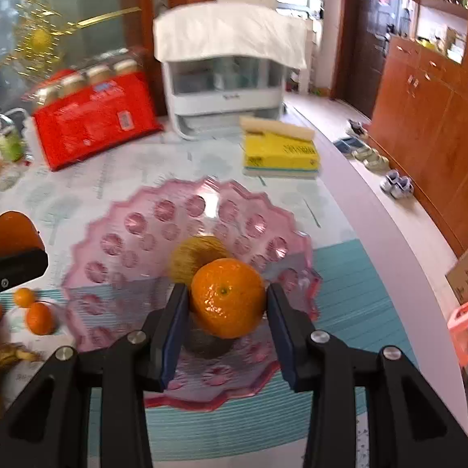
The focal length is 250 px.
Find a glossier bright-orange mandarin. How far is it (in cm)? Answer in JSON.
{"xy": [227, 297], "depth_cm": 10.2}
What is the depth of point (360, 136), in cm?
195.7
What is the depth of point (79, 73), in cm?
41.8
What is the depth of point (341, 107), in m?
2.51
